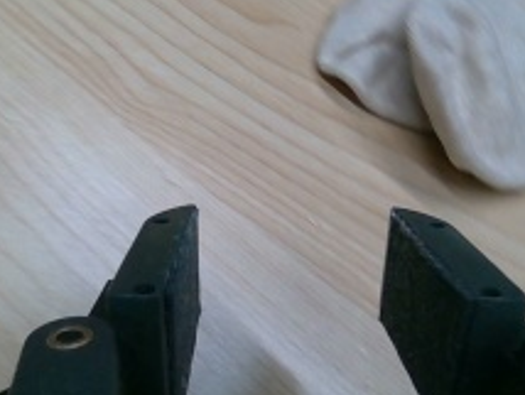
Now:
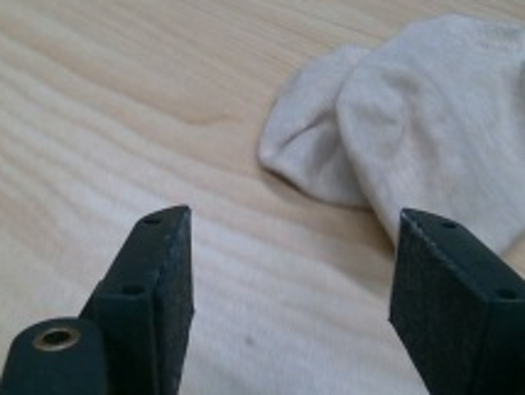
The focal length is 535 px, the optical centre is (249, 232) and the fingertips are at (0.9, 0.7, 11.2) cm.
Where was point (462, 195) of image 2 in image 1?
[504, 125]
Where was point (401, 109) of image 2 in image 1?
[457, 40]
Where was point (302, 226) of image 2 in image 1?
[356, 132]
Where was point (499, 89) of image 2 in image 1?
out of view
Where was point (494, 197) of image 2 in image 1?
out of view
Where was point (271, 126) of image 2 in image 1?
[332, 36]
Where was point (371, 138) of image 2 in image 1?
[435, 59]
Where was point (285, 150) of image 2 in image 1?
[347, 59]
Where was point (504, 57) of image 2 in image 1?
out of view
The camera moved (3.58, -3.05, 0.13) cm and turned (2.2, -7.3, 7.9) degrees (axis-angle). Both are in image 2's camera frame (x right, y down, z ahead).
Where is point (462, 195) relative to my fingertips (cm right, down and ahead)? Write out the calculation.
Match in image 1: (504, 125)
Lens distortion: small
With the camera's turn undone = (504, 125) rotated by (-2.2, 7.3, -7.9) degrees = (573, 98)
Parallax in x = 573 - 462 = 111 px
Pixels from centre = 573 - 249 = 324 px
Depth = (focal length * move right - pixels from centre * move ahead) / parallax = (535 * 3.58 - 324 * 0.13) / 111 = (1915.3 - 42.12) / 111 = 1873.18 / 111 = 16.9 cm
Right of the camera = (x - centre x) * depth / focal length = (462 - 249) * 16.9 / 535 = 6.7 cm
Down from the camera = (y - centre y) * depth / focal length = (195 - 232) * 16.9 / 535 = -1.2 cm
From the fingertips = (right, down, depth) - fingertips = (6.7, -1.2, 16.9) - (0.9, 0.7, 11.2) = (5.8, -1.9, 5.7) cm
If I closed now, would that point be between the fingertips? no
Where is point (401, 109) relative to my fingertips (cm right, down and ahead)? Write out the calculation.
Match in image 1: (457, 40)
Lens distortion: small
With the camera's turn undone = (457, 40) rotated by (-2.2, 7.3, -7.9) degrees = (507, 20)
Parallax in x = 507 - 401 = 106 px
Pixels from centre = 507 - 249 = 258 px
Depth = (focal length * move right - pixels from centre * move ahead) / parallax = (535 * 3.58 - 258 * 0.13) / 106 = (1915.3 - 33.54) / 106 = 1881.76 / 106 = 17.8 cm
Right of the camera = (x - centre x) * depth / focal length = (401 - 249) * 17.8 / 535 = 5.1 cm
Down from the camera = (y - centre y) * depth / focal length = (109 - 232) * 17.8 / 535 = -4.1 cm
From the fingertips = (right, down, depth) - fingertips = (5.1, -4.1, 17.8) - (0.9, 0.7, 11.2) = (4.2, -4.8, 6.6) cm
If I closed now, would that point be between the fingertips? no
